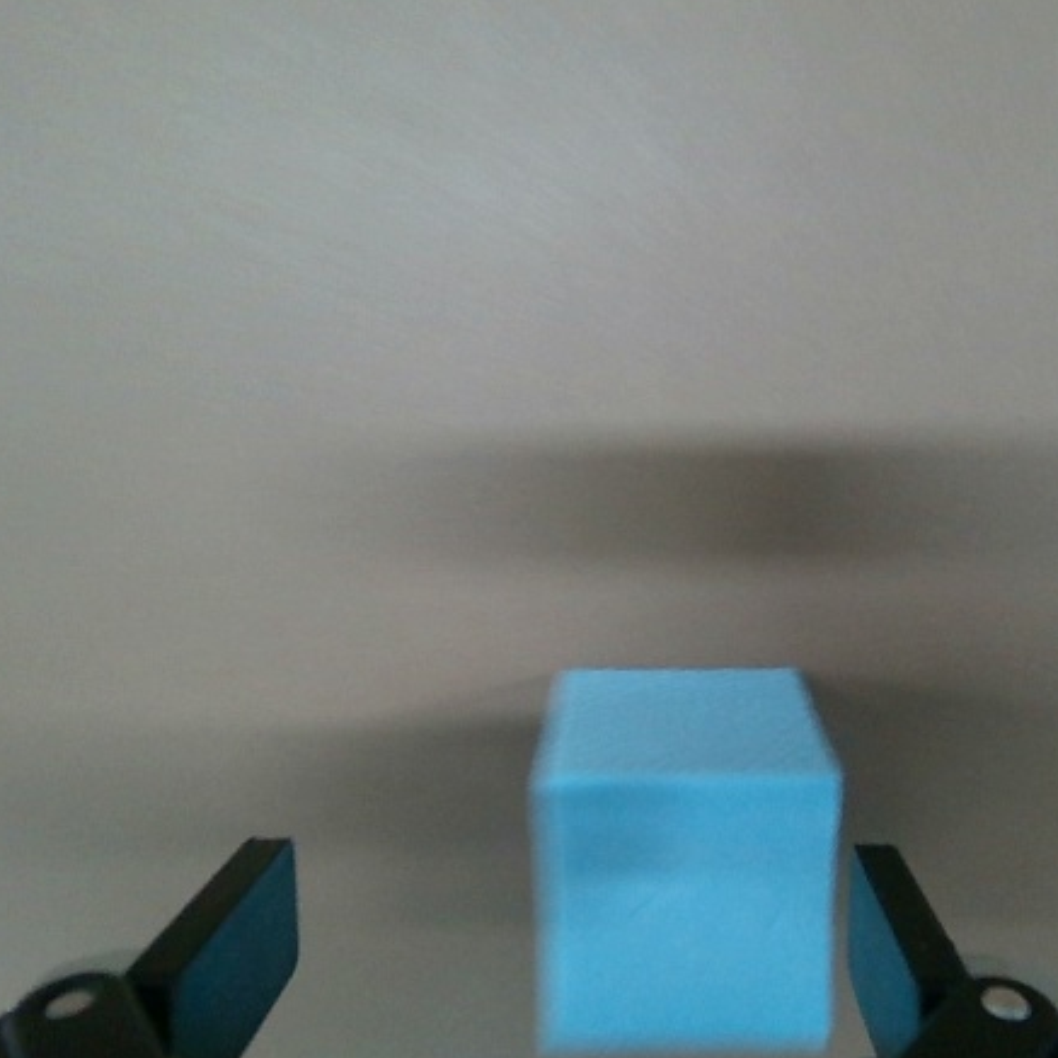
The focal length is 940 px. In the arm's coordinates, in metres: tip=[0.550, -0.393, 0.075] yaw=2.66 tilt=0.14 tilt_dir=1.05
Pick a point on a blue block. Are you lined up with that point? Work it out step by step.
Blue block: pixel (691, 860)
Spot straight below the gripper: (578, 840)
Offset right in the picture ≈ 0.020 m
Offset up in the picture ≈ -0.004 m
Picture right, in the arm's axes = (cos(yaw), sin(yaw)) = (cos(2.66), sin(2.66)) = (-0.886, 0.463)
Picture up, in the arm's axes = (-sin(yaw), cos(yaw)) = (-0.463, -0.886)
Move = offset right × picture right + offset up × picture up = 0.020 × (-0.886, 0.463) + (-0.004) × (-0.463, -0.886) = (-0.016, 0.013) m
Target = tip + move = (0.550, -0.393) + (-0.016, 0.013) = (0.534, -0.380) m
Distance to move = √((-0.016)² + 0.013²) = 0.021 m
Lined up (within 0.02 m)? 0.021 ≥ 0.02, so no
